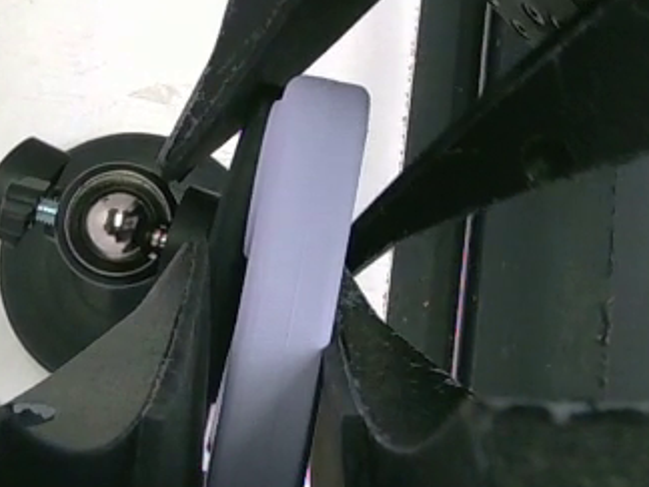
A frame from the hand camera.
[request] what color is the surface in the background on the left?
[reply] White or off-white
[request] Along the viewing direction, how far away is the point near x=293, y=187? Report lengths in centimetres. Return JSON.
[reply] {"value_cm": 10.9}
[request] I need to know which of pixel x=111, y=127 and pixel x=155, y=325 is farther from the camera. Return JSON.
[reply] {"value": "pixel x=111, y=127"}
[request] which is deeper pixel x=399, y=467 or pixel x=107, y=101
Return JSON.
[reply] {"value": "pixel x=107, y=101"}
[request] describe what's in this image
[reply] Black gripper fingers are around a pale grey-lavender slab with rounded corners, with a round black base holding a shiny metal ball on the left and dark panels on the right.
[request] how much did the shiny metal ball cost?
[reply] Can't tell from the photo
